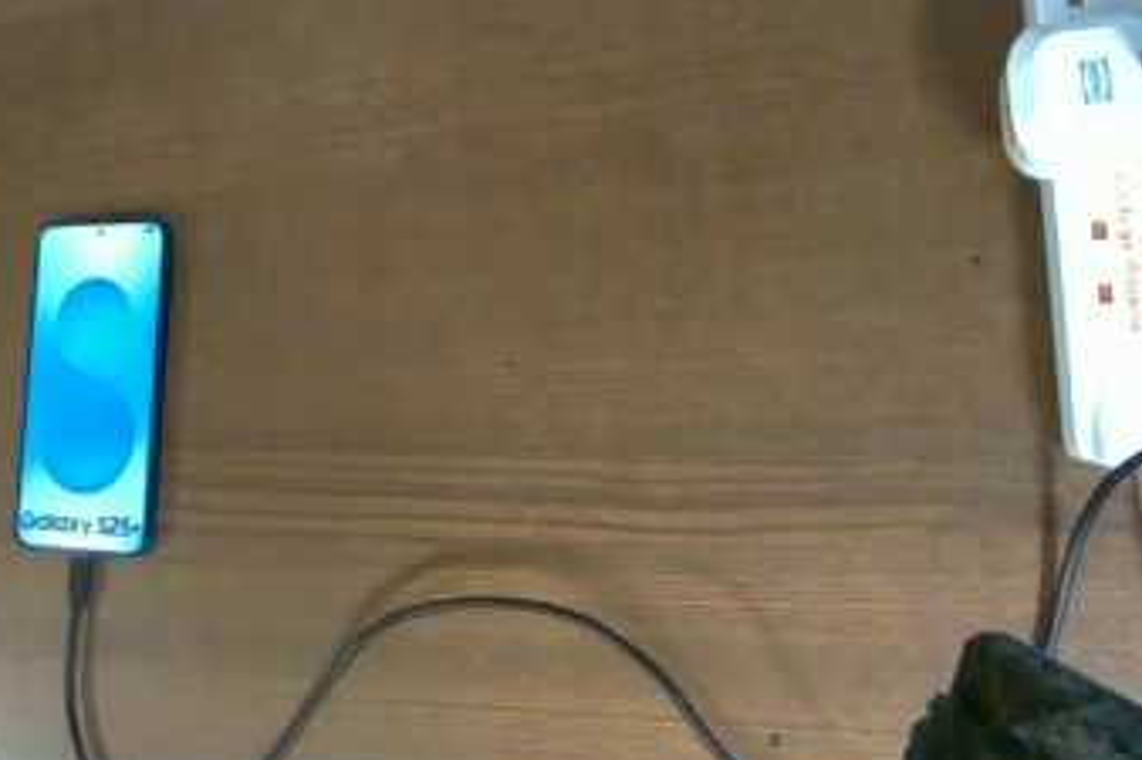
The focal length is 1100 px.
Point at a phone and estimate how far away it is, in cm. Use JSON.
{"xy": [89, 434], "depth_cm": 51.9}
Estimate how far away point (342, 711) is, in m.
0.469
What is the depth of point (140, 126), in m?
0.549
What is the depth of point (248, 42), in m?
0.537
